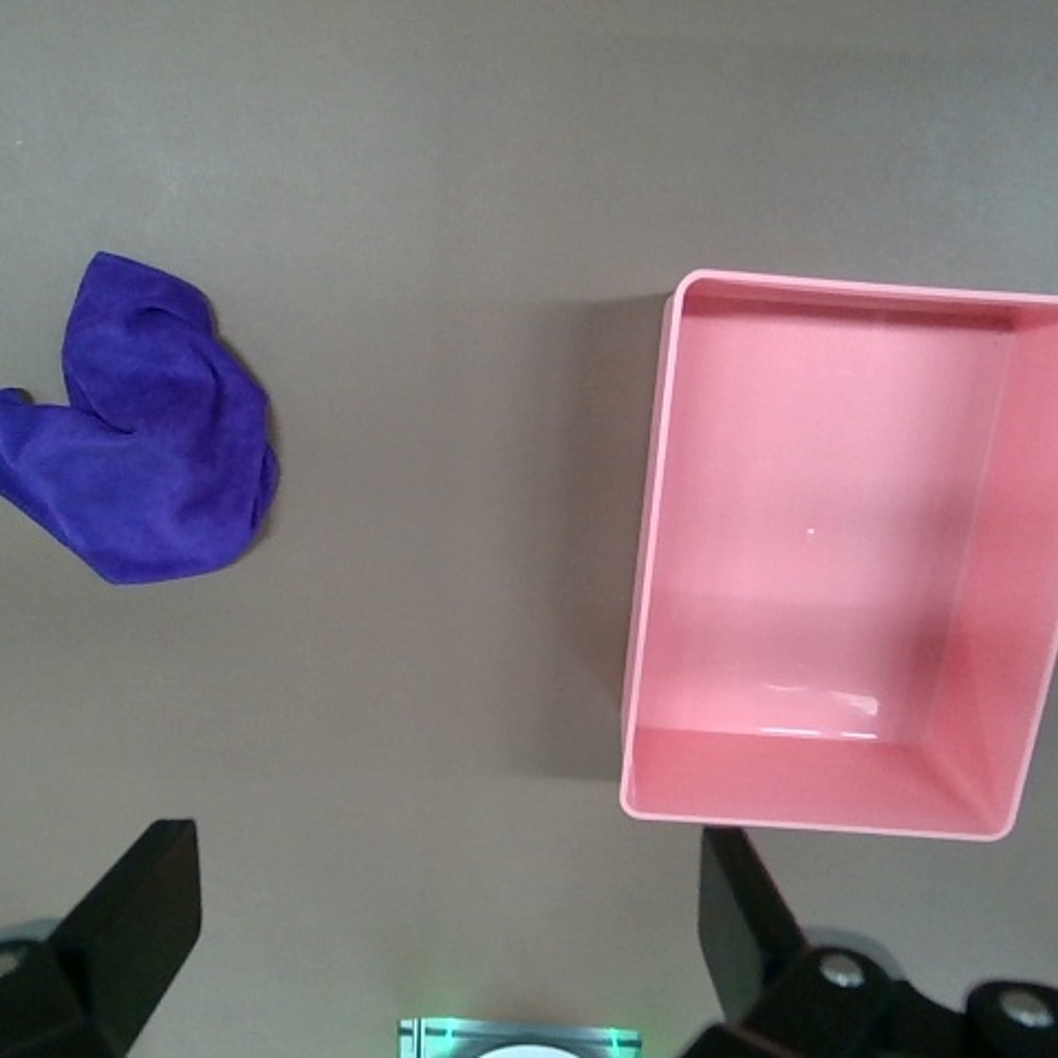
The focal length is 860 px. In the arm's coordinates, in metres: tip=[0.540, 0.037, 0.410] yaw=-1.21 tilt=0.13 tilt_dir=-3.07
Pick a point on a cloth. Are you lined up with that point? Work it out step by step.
Cloth: pixel (148, 474)
Going straight down, the gripper lands at: (514, 474)
Offset right in the picture ~ -0.228 m
Offset up in the picture ~ 0.008 m
Picture right, in the arm's axes = (cos(yaw), sin(yaw)) = (cos(-1.21), sin(-1.21)) = (0.353, -0.936)
Picture up, in the arm's axes = (-sin(yaw), cos(yaw)) = (0.936, 0.353)
Move = offset right * picture right + offset up * picture up = -0.228 * (0.353, -0.936) + 0.008 * (0.936, 0.353) = (-0.073, 0.216) m
Target = tip + move = (0.540, 0.037) + (-0.073, 0.216) = (0.467, 0.253) m
Distance to move = sqrt((-0.073)**2 + 0.216**2) = 0.228 m
Lined up (within 0.02 m)? 0.228 >= 0.02, so no
